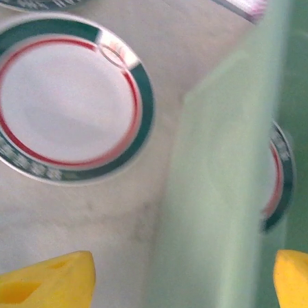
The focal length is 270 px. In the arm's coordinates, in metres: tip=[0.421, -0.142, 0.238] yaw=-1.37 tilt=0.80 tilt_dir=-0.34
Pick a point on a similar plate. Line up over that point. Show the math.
Similar plate: at (62, 100)
Going straight down, the gripper lands at: (84, 235)
Offset right in the image ≈ -0.033 m
Offset up in the image ≈ 0.139 m
Image right, in the arm's axes = (cos(yaw), sin(yaw)) = (cos(-1.37), sin(-1.37)) = (0.199, -0.980)
Image up, in the arm's axes = (-sin(yaw), cos(yaw)) = (0.980, 0.199)
Move = offset right * image right + offset up * image up = -0.033 * (0.199, -0.980) + 0.139 * (0.980, 0.199) = (0.130, 0.060) m
Goal = tip + move = (0.421, -0.142) + (0.130, 0.060) = (0.551, -0.082) m
Length of the move = sqrt(0.130^2 + 0.060^2) = 0.143 m
Lined up before moving (within 0.02 m)? 0.143 >= 0.02, so no
